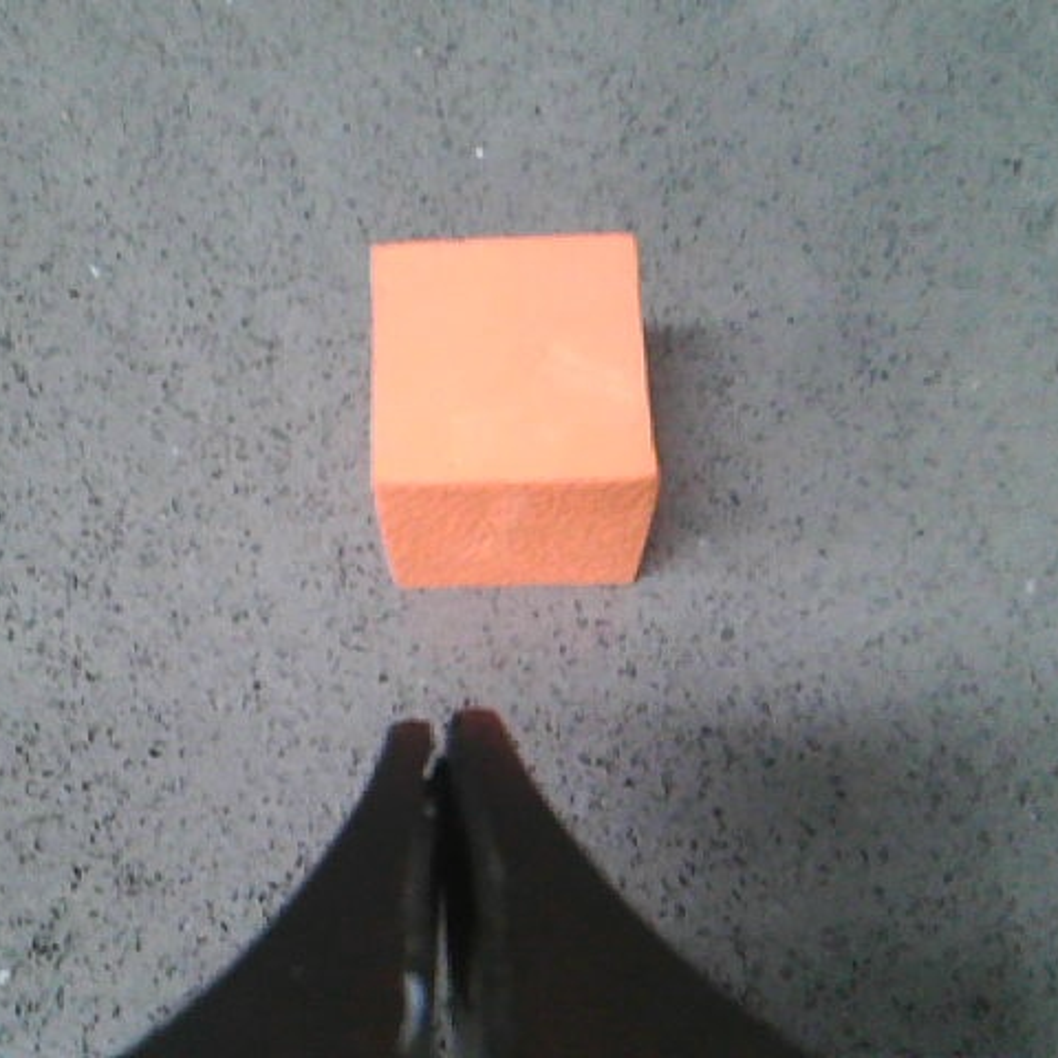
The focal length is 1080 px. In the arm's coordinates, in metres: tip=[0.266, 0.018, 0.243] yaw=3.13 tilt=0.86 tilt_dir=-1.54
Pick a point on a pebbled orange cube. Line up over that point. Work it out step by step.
Pebbled orange cube: pixel (514, 419)
Where the gripper would land: (499, 953)
Error right in the image: about 0.008 m
Error up in the image: about 0.094 m
Image right, in the arm's axes = (cos(yaw), sin(yaw)) = (cos(3.13), sin(3.13)) = (-1.000, 0.012)
Image up, in the arm's axes = (-sin(yaw), cos(yaw)) = (-0.012, -1.000)
Move = error right * image right + error up * image up = 0.008 * (-1.000, 0.012) + 0.094 * (-0.012, -1.000) = (-0.009, -0.094) m
Target = tip + move = (0.266, 0.018) + (-0.009, -0.094) = (0.257, -0.076) m
Length of the move = sqrt((-0.009)^2 + (-0.094)^2) = 0.094 m
Already lined up (within 0.02 m)? 0.094 >= 0.02, so no
